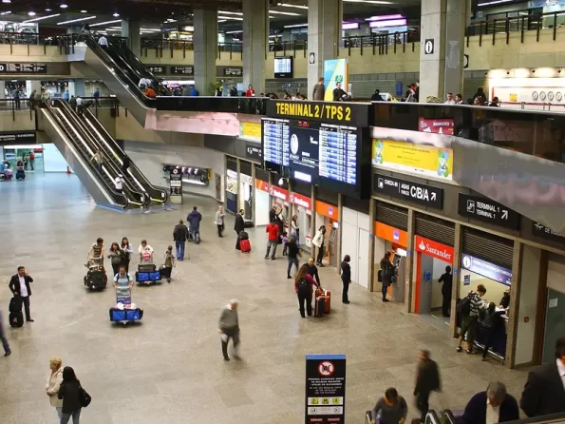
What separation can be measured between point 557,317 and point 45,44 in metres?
33.7

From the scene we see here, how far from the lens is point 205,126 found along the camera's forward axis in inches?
1152

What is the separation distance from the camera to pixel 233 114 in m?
27.3

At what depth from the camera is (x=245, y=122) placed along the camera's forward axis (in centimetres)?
2631

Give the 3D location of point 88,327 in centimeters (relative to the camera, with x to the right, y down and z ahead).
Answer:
(-429, 255, 1502)

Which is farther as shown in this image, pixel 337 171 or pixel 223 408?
pixel 337 171

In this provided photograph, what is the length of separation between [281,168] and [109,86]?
17168mm

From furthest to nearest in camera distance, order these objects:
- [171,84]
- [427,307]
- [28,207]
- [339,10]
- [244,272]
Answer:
[171,84]
[28,207]
[339,10]
[244,272]
[427,307]

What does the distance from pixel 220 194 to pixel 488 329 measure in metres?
21.2

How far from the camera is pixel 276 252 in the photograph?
889 inches

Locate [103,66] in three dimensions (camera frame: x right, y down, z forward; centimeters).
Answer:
(-937, -766, 3580)

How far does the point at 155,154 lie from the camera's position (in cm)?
3633

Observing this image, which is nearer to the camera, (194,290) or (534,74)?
(194,290)

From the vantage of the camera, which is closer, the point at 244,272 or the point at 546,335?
the point at 546,335

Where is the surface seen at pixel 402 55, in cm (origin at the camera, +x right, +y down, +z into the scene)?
(563, -734, 3166)

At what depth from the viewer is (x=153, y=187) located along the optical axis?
32020 mm

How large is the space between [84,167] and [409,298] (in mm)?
20068

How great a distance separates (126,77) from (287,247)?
18.5 meters

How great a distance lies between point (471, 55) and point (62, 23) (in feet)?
131

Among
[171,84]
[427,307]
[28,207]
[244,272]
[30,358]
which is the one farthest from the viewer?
[171,84]

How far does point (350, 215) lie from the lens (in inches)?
757

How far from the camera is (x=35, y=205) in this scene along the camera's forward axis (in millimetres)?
31448

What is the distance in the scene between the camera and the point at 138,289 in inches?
721
